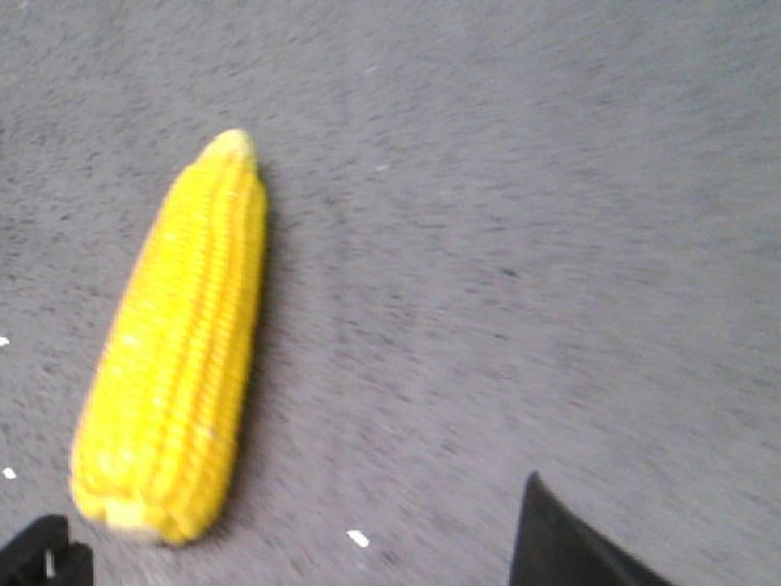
1. Width across the corn, please. (Unit: centimetres)
Around 4.8 cm across.
2. What's the range from the camera to the corn (centimetres)?
It's roughly 23.6 cm from the lens.
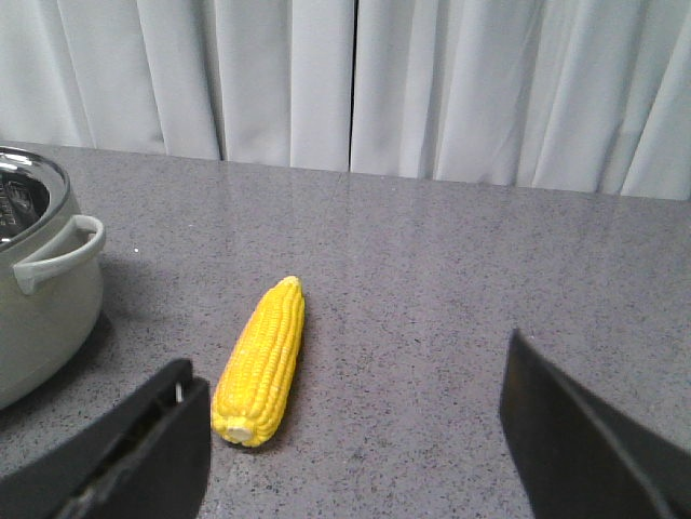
3. What's the range from the camera to the corn (centimetres)?
It's roughly 36.3 cm from the lens.
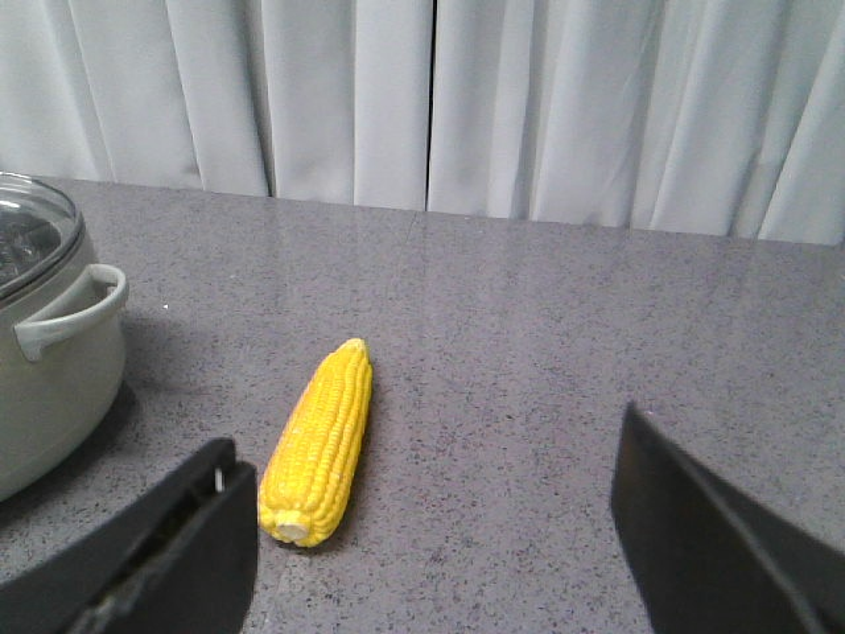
4. What's the range from the camera to the lid (centimetres)?
It's roughly 45.5 cm from the lens.
